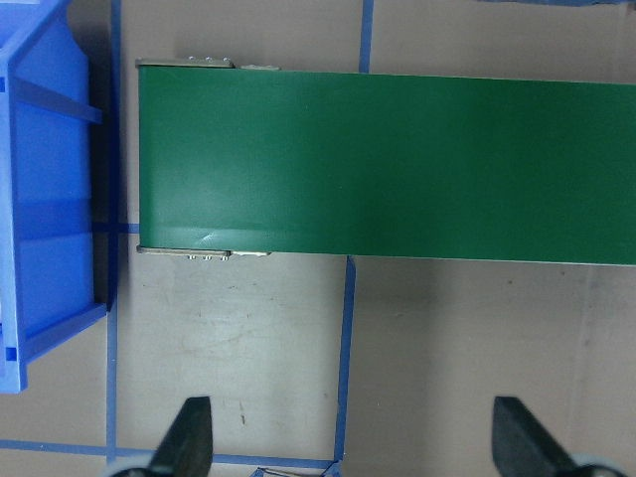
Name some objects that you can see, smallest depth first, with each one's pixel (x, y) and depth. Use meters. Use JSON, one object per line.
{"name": "blue plastic bin", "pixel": [47, 297], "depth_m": 0.382}
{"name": "green conveyor belt", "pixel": [231, 159], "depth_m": 0.386}

